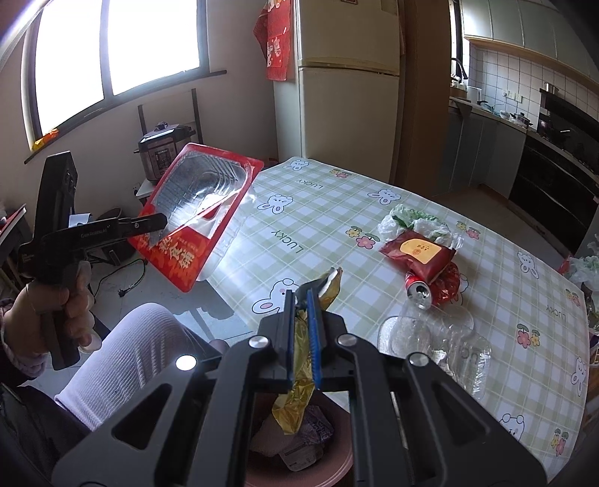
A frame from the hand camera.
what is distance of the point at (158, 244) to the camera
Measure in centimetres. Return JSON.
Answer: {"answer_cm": 20.2}
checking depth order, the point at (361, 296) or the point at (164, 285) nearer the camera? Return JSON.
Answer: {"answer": "point at (361, 296)"}
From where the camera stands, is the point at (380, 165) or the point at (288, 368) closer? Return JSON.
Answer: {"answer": "point at (288, 368)"}
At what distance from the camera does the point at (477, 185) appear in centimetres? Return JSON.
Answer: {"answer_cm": 167.6}
